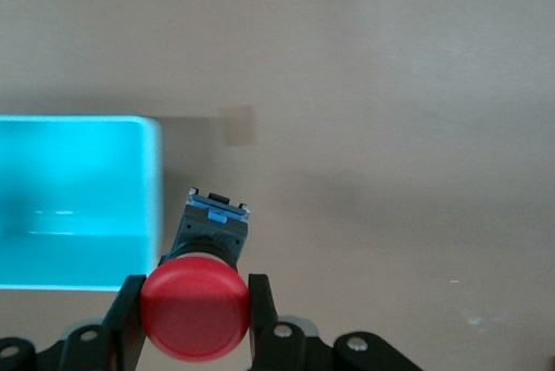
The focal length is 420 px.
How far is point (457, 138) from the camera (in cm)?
31.3
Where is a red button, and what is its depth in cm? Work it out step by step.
Location: (194, 298)
Edge pixels: (140, 308), (248, 308)
Apparent span = 248 − 140 = 108 px
Physical span ≈ 3.6 cm
Distance from the camera = focal length × physical span / apparent span = 420 × 3.6 / 108 = 14.0 cm
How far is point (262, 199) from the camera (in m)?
0.321
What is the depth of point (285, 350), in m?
0.107
